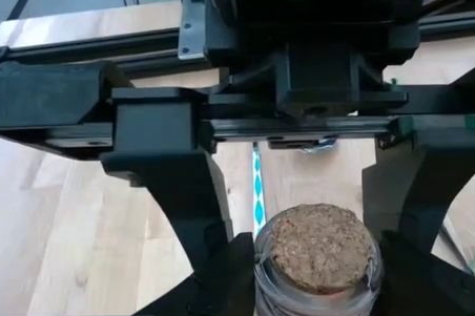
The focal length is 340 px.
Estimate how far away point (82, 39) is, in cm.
46.3
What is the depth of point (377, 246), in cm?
9.6
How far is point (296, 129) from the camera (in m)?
0.114
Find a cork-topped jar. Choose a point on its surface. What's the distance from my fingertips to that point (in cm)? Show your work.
Where the fingertips would meet: at (312, 243), depth ≈ 11.0 cm
Cork-topped jar: at (316, 249), depth ≈ 9.4 cm
Ahead = object depth − fingertip depth = 9.4 − 11.0 = -1.6 cm
Right of the fingertips ≈ 0.0 cm
Down from the fingertips ≈ -0.1 cm
Distance = √(ahead² + right² + down²) = √((-1.6)² + 0.0² + (-0.1)²) = 1.6 cm
